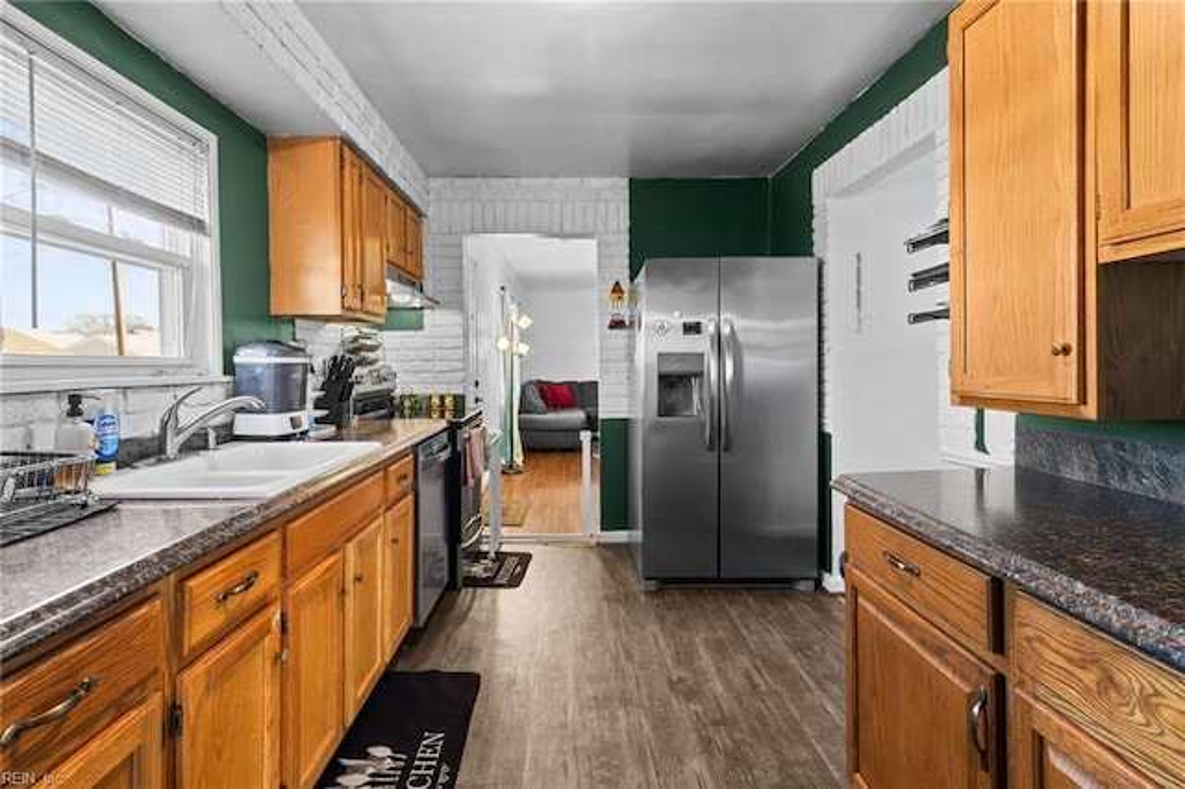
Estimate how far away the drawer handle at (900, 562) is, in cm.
157.8
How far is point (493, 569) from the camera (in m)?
4.311
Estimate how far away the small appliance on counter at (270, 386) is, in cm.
283.2
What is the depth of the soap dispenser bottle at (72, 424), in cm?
185.6
